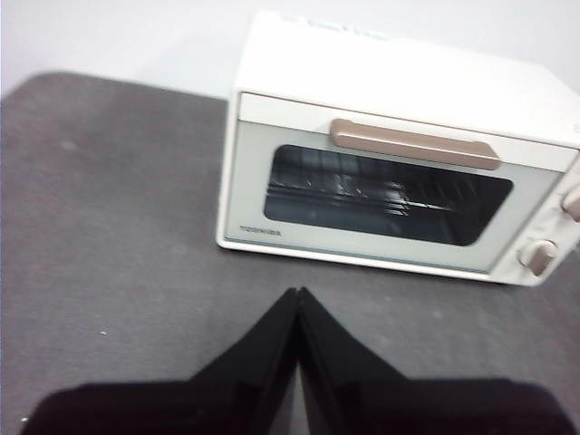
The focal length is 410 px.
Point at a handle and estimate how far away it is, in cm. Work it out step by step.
Location: (349, 135)
Opposite edges: (331, 131), (500, 159)
Size in the image = √((500 - 331)² + (159 - 131)²) = 171 px
True size ≈ 13.3 cm
Distance from the camera = focal length · true size / size in the image = 410 · 13.3 / 171 = 31.9 cm
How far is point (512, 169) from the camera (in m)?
0.362
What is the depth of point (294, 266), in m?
0.460
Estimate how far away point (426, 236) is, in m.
0.422
